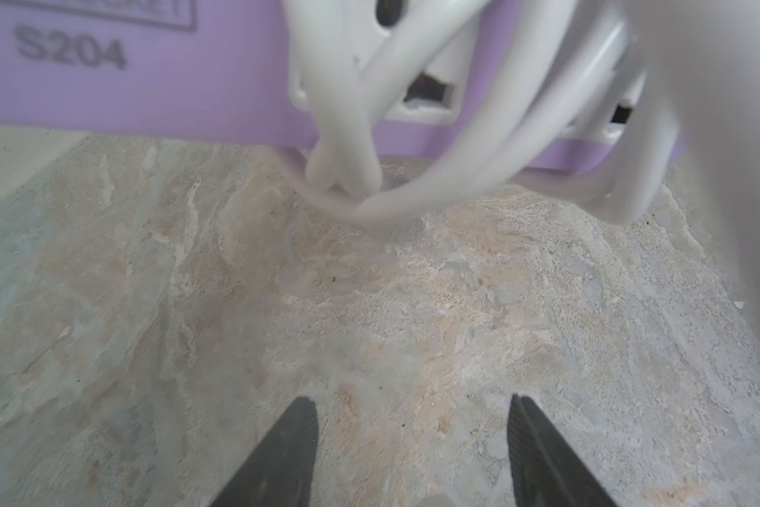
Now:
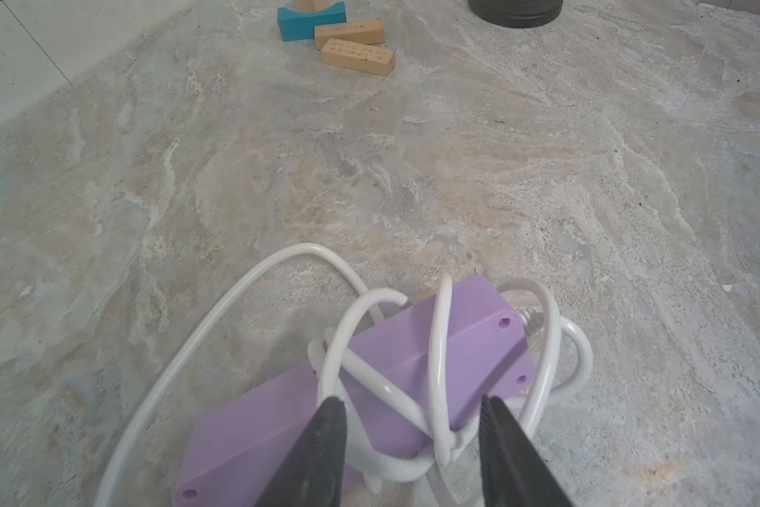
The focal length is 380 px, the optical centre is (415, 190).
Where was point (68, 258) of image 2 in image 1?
[102, 298]
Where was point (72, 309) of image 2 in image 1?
[107, 347]
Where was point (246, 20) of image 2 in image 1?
hidden
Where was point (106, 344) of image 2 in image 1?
[139, 381]
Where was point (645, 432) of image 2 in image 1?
[661, 454]
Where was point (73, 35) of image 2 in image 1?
hidden
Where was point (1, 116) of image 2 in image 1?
[38, 164]
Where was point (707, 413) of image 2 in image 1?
[723, 434]
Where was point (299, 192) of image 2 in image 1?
[315, 225]
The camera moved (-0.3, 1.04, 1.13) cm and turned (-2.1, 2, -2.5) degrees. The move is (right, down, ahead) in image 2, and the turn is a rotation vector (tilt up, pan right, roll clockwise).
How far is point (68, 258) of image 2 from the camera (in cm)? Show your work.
In image 1: (102, 298)
Lens distortion: small, but non-square pixels can throw off triangulation
Depth by eye ~ 26.7 cm
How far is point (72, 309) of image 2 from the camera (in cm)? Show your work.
In image 1: (107, 347)
Lens distortion: small, but non-square pixels can throw off triangulation
Depth by eye ~ 24.6 cm
